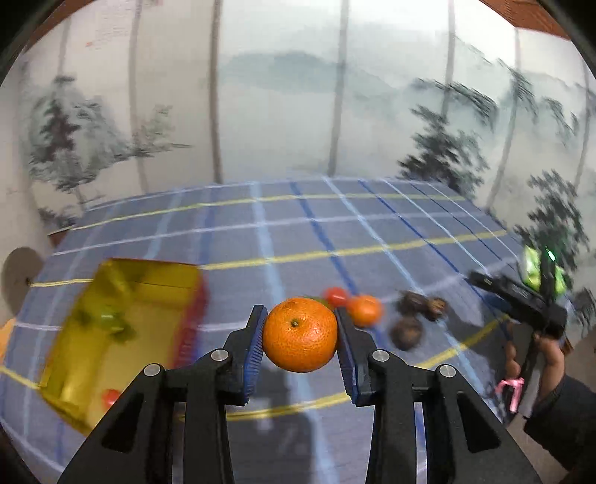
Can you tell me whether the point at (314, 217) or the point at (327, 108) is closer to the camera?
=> The point at (314, 217).
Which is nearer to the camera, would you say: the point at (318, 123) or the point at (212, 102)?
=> The point at (212, 102).
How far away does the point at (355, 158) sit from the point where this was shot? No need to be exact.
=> 95 centimetres.
